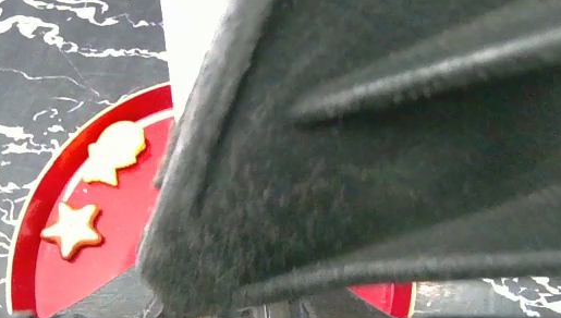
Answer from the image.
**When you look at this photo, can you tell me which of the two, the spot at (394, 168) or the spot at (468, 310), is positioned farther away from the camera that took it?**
the spot at (468, 310)

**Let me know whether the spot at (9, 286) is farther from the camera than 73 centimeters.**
no

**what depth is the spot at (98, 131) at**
approx. 39.0 centimeters

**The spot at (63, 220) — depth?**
approx. 36.5 centimeters

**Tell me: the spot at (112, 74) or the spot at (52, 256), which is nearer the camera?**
the spot at (52, 256)

